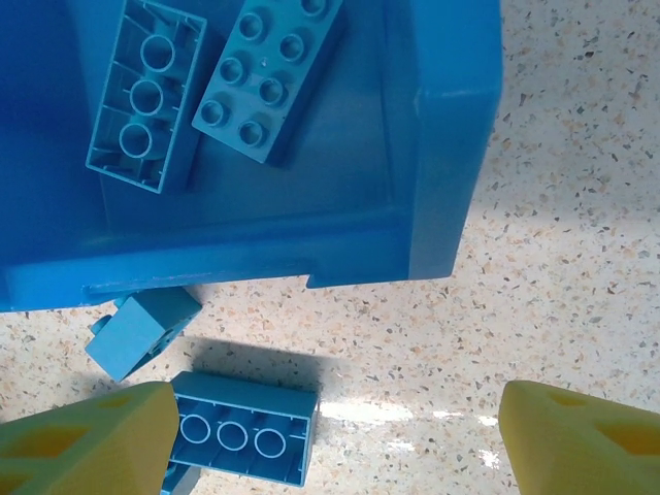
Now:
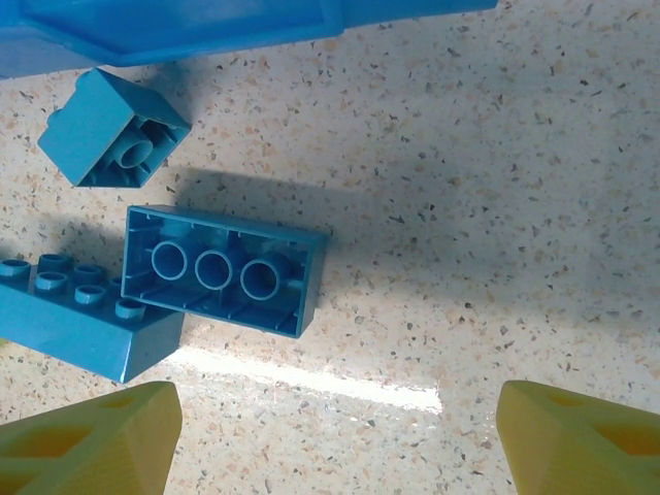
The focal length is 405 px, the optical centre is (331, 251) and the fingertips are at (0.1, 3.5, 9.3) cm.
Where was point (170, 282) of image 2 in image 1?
[196, 444]
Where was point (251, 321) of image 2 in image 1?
[264, 474]
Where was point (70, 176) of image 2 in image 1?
[114, 376]
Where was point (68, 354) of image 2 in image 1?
out of view
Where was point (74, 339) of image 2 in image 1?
out of view
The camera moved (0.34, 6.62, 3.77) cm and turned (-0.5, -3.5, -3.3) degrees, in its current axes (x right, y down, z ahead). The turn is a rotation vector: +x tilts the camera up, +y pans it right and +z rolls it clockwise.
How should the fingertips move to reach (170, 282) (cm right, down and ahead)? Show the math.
Same point in image 1: (196, 444)
Lens distortion: small
Corrected for the turn = (196, 444) rotated by (0.5, 3.5, 3.3) degrees = (213, 429)
Shift in y = 429 - 282 = 147 px
Pixels from centre = 429 - 251 = 178 px
Depth = (focal length * move down - pixels from centre * move ahead) / shift = (405 * 6.62 - 178 * 3.77) / 147 = (2681.1 - 671.06) / 147 = 2010.04 / 147 = 13.7 cm
Right of the camera = (x - centre x) * depth / focal length = (170 - 331) * 13.7 / 405 = -5.4 cm
Down from the camera = (y - centre y) * depth / focal length = (282 - 251) * 13.7 / 405 = 1.0 cm
Offset = (right, down, depth) - fingertips = (-5.4, 1.0, 13.7) - (0.1, 3.5, 9.3) = (-5.5, -2.5, 4.4) cm
If I closed now, would that point be between the fingertips? no
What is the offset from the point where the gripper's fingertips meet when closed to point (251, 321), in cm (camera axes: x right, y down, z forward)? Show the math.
Same point in image 1: (264, 474)
Lens distortion: small
Corrected for the turn = (264, 474) rotated by (0.5, 3.5, 3.3) degrees = (277, 464)
Shift in y = 464 - 321 = 143 px
Pixels from centre = 464 - 251 = 213 px
Depth = (focal length * move down - pixels from centre * move ahead) / shift = (405 * 6.62 - 213 * 3.77) / 143 = (2681.1 - 803.01) / 143 = 1878.09 / 143 = 13.1 cm
Right of the camera = (x - centre x) * depth / focal length = (251 - 331) * 13.1 / 405 = -2.6 cm
Down from the camera = (y - centre y) * depth / focal length = (321 - 251) * 13.1 / 405 = 2.3 cm
Offset = (right, down, depth) - fingertips = (-2.6, 2.3, 13.1) - (0.1, 3.5, 9.3) = (-2.7, -1.2, 3.8) cm
If I closed now, would that point be between the fingertips? no
